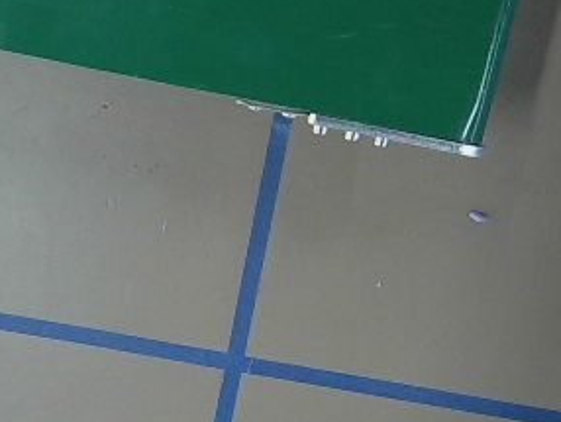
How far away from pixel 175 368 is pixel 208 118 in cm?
14.3

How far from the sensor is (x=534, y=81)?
476 millimetres

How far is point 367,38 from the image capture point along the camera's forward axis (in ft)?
1.311

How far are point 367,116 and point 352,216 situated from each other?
0.097 meters

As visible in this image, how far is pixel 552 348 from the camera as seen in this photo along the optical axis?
0.510 metres

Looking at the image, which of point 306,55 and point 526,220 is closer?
point 306,55

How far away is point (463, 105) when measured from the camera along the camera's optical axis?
40.6 cm

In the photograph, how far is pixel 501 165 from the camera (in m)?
0.486

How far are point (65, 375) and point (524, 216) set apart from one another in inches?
10.67

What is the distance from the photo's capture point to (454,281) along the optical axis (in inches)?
19.73

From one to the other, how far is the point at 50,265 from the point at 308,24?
0.205 meters

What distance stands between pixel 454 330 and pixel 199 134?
179 mm

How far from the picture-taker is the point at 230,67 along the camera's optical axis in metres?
0.402

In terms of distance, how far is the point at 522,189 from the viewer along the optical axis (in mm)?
489

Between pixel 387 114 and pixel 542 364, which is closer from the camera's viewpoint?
pixel 387 114

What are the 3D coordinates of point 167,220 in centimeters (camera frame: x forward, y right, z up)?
(49.3, -6.1, -0.5)

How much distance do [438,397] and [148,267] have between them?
0.181 m

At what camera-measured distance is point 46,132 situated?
0.482m

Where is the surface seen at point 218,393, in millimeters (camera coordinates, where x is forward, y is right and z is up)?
(516, -35, -105)

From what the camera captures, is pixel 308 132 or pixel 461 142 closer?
pixel 461 142

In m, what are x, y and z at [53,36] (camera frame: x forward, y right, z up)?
(0.398, -0.099, 0.076)
